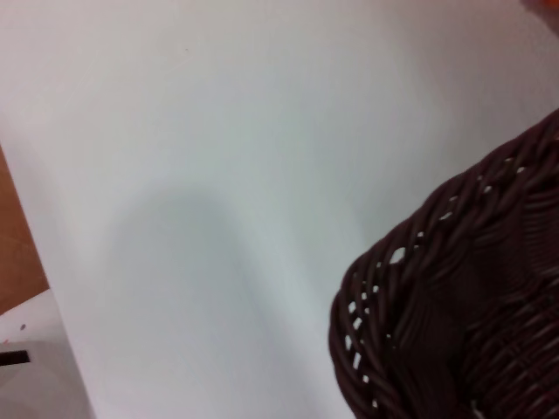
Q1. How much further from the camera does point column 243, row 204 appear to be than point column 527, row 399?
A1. 64 millimetres

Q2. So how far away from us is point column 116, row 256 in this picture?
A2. 288 millimetres

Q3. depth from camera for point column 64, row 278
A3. 291 millimetres

